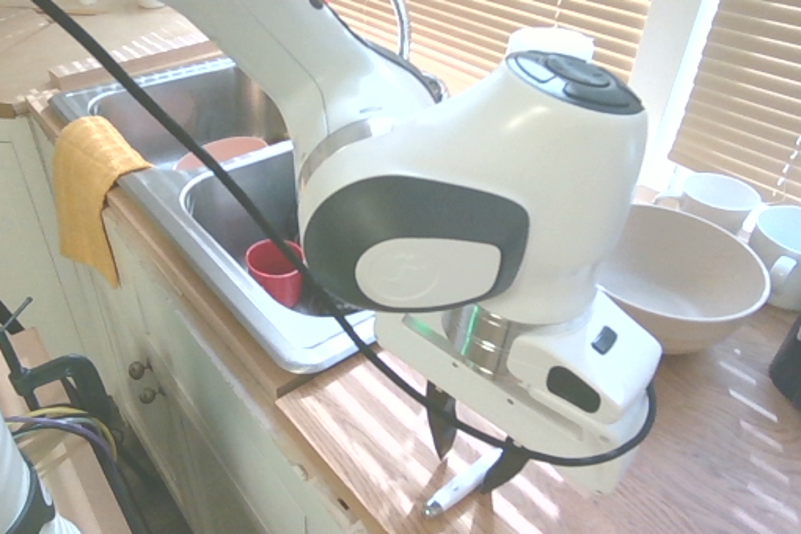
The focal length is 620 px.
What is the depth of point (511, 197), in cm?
29.3
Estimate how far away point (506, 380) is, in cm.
40.9
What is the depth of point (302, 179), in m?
0.335
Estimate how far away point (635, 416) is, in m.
0.359
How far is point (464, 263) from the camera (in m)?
0.296
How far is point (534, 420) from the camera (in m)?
0.402
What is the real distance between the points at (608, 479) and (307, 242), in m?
0.239
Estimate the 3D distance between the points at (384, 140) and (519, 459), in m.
0.271
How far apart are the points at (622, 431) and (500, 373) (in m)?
0.075
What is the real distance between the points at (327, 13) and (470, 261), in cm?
16.7
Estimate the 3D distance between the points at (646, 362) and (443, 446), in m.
0.204
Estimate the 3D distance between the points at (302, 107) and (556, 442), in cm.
26.5
